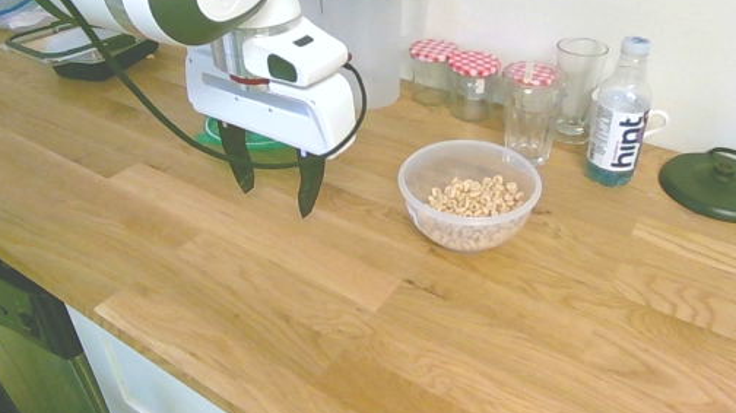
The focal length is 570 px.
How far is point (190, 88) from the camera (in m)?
0.608
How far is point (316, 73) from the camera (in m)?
0.498
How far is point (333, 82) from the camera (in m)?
0.525
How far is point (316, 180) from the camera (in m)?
0.599
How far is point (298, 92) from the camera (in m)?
0.512
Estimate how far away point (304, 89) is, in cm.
50.7
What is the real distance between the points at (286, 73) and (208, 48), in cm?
13.1
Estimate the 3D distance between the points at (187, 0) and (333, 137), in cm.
18.3
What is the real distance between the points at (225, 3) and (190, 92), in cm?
22.0
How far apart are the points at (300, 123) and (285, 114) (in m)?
0.018
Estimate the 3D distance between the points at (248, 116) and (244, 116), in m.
0.007
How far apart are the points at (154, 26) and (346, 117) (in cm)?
18.9
